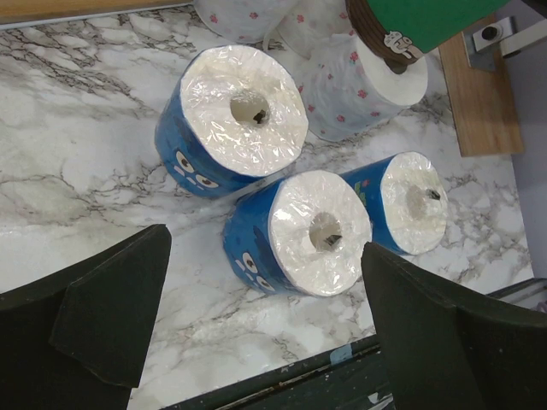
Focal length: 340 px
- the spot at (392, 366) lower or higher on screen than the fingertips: lower
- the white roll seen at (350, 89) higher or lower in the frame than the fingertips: higher
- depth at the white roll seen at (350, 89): 346 millimeters
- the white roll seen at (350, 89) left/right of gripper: right
